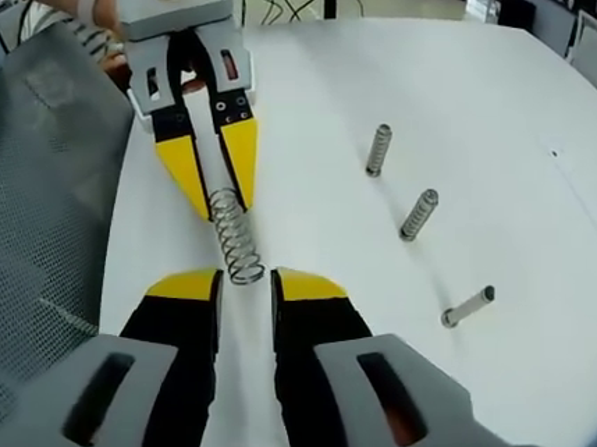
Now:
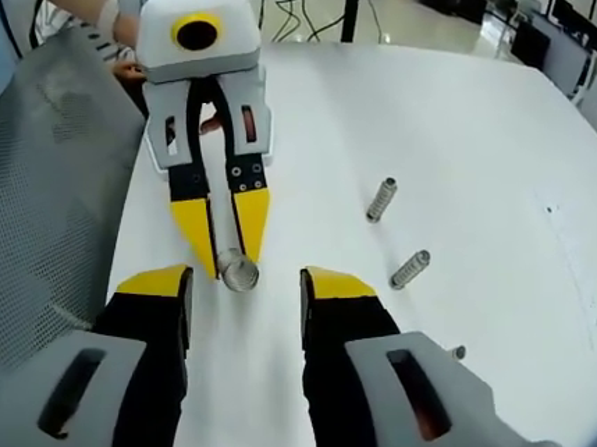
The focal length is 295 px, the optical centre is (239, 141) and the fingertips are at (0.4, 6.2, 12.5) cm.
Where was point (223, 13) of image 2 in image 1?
out of view
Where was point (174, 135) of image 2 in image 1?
[156, 86]
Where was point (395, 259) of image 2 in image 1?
[401, 210]
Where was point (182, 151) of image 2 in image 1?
[165, 96]
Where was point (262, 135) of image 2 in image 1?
[243, 73]
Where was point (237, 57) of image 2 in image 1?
[213, 5]
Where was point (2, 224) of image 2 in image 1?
out of view
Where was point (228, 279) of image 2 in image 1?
[223, 223]
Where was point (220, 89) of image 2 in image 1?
[199, 40]
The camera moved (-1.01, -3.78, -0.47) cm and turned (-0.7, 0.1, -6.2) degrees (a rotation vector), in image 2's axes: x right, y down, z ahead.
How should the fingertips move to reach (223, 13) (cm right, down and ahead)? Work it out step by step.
Match in image 1: out of view, so can't triangulate
Depth by eye ~ 14.6 cm
Right of the camera ~ -0.9 cm
Down from the camera ~ -6.8 cm
From the fingertips = (right, down, depth) - fingertips = (-0.9, -6.8, 14.6) - (0.4, 6.2, 12.5) = (-1.3, -13.0, 2.1) cm
Would the fingertips close on that exact spot? no
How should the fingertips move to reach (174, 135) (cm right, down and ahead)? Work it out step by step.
Match in image 1: (156, 86)
Lens distortion: small
Without the rotation = (156, 86) rotated by (0.7, -0.1, 6.2) degrees = (162, 74)
Shift in y = 74 - 135 = -61 px
Pixels from centre = 74 - 141 = -67 px
Depth = (focal length * move down - pixels from centre * move ahead) / shift = (295 * (-3.78) - (-67) * (-0.47)) / (-61) = (-1115.1 - 31.49) / (-61) = -1146.59 / (-61) = 18.8 cm
Right of the camera = (x - centre x) * depth / focal length = (174 - 239) * 18.8 / 295 = -4.1 cm
Down from the camera = (y - centre y) * depth / focal length = (135 - 141) * 18.8 / 295 = -0.4 cm
From the fingertips = (right, down, depth) - fingertips = (-4.1, -0.4, 18.8) - (0.4, 6.2, 12.5) = (-4.5, -6.6, 6.3) cm
Would the fingertips close on that exact spot? no
